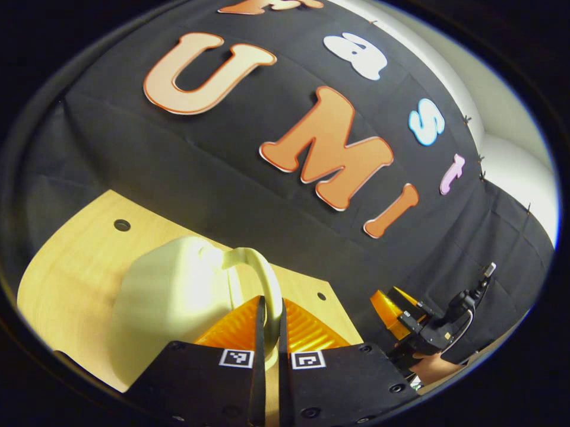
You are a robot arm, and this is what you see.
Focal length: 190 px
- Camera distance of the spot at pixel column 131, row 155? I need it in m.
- 0.426 meters
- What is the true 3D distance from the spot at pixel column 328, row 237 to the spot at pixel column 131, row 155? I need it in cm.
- 82.2 centimeters
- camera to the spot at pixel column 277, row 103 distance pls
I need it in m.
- 0.438 meters
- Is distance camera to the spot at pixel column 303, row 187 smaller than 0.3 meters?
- no
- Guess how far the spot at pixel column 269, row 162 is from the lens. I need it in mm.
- 540 millimeters
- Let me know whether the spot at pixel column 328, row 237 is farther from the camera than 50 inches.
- no
